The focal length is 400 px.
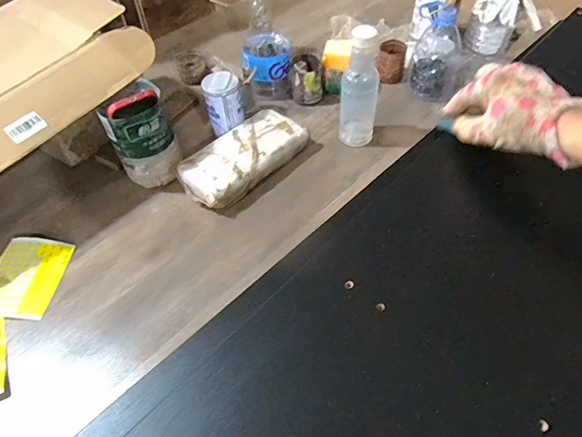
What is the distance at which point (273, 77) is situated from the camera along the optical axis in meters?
0.85

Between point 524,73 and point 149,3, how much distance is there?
3.288 feet

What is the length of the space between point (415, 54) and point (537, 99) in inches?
22.27

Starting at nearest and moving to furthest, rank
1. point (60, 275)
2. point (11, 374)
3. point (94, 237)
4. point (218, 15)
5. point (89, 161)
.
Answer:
point (11, 374) → point (60, 275) → point (94, 237) → point (89, 161) → point (218, 15)

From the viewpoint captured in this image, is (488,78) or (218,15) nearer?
(488,78)

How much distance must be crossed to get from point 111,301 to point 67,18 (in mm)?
504

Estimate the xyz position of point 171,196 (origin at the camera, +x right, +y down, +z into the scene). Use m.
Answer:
(-0.217, -0.039, 0.728)

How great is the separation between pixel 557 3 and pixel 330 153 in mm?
809

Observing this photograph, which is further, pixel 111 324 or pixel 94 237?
pixel 94 237

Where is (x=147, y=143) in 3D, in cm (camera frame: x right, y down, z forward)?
(-23.4, -12.3, 65.7)

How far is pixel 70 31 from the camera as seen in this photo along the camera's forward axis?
0.69 metres

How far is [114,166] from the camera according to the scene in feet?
2.60

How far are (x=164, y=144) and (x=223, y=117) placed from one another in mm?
130

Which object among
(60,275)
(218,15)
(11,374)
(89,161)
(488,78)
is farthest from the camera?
(218,15)

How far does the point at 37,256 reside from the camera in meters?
0.64

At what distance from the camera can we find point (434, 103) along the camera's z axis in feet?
2.91

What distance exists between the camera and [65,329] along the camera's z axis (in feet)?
1.85

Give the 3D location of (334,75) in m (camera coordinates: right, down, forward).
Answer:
(0.092, -0.302, 0.849)

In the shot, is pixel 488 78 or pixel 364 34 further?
pixel 364 34

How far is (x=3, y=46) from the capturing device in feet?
2.32

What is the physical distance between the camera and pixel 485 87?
1.245ft

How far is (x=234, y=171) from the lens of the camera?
0.68m

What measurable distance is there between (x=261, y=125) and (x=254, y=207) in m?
0.16
